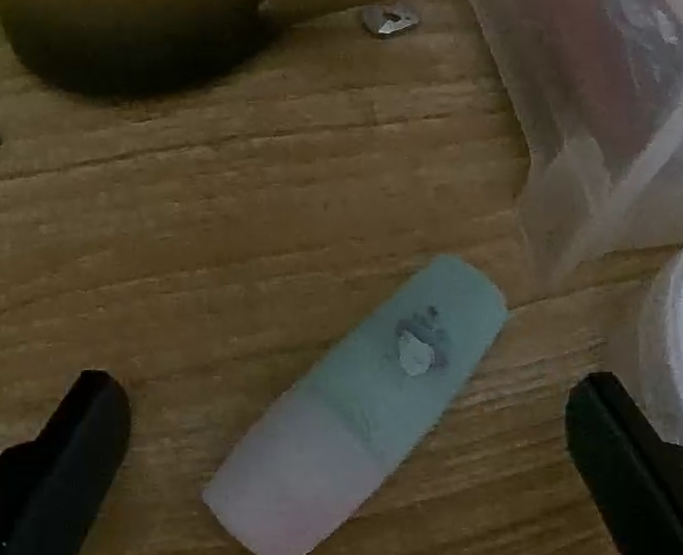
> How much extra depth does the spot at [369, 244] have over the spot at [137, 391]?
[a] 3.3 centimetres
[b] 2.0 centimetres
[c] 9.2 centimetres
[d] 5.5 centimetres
[b] 2.0 centimetres
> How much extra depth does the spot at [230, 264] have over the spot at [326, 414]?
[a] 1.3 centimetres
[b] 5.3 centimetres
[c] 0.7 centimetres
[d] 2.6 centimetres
[d] 2.6 centimetres
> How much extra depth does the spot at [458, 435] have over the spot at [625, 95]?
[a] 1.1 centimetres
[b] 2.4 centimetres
[b] 2.4 centimetres
